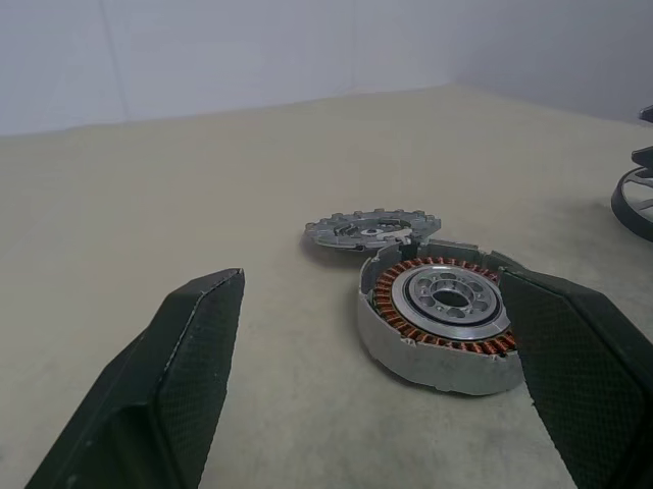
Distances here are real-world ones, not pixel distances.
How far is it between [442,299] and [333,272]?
2.73 inches

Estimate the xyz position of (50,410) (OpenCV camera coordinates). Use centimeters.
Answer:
(-11.0, 6.5, 15.9)

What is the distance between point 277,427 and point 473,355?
0.082m

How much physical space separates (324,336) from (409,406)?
5.4cm

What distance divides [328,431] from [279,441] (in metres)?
0.019

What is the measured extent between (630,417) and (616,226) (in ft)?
0.987

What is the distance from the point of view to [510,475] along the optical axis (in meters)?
0.139

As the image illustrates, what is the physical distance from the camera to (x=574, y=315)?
0.233 ft

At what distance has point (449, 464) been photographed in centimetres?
14.2

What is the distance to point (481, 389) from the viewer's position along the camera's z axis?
0.166 meters

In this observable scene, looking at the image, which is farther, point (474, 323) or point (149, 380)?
point (474, 323)

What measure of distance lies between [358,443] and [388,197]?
230mm

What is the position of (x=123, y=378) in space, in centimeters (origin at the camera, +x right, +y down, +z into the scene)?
(-3.0, 2.0, 6.0)

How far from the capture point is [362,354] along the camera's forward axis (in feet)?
0.621

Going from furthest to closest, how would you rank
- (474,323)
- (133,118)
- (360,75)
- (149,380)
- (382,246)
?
(360,75) → (133,118) → (382,246) → (474,323) → (149,380)

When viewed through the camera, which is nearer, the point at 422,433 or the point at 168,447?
the point at 168,447

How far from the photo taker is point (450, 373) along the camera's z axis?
0.540ft

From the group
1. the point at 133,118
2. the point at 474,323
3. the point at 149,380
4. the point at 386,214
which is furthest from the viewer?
the point at 133,118

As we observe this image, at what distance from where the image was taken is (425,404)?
165 mm

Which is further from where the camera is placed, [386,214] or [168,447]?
[386,214]

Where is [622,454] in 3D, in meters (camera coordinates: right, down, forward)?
(0.044, 0.031, 0.060)

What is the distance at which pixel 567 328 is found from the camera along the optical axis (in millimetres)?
73

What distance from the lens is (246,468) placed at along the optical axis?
0.462 feet
